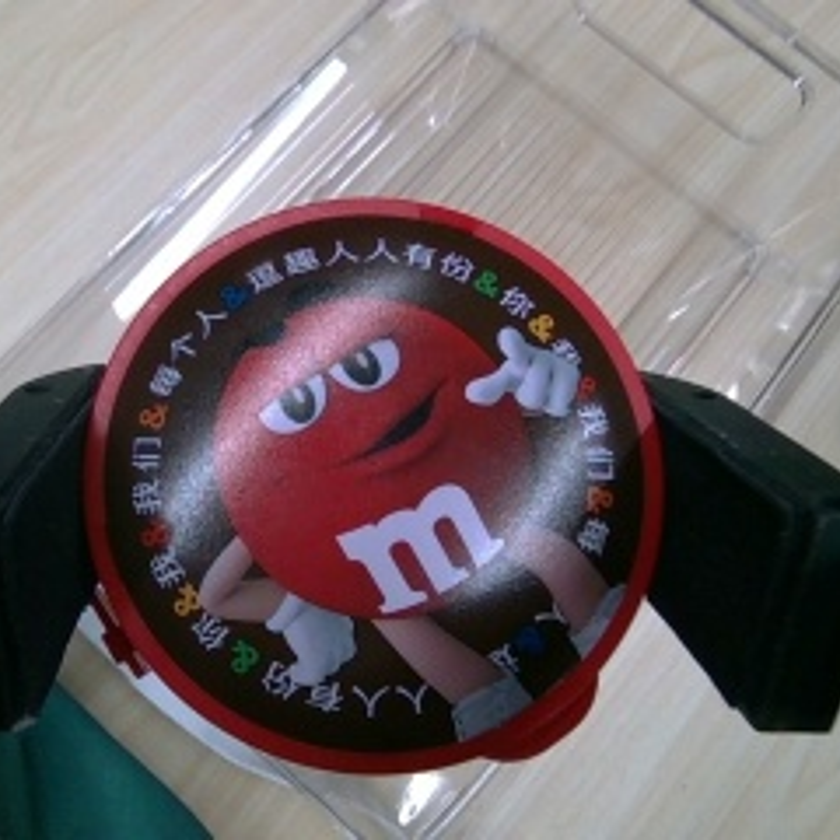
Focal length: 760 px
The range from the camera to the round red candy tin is 8.3 centimeters.
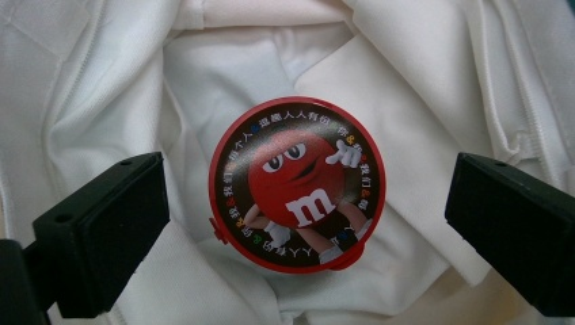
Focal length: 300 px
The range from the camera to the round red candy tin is 10.4 centimeters.
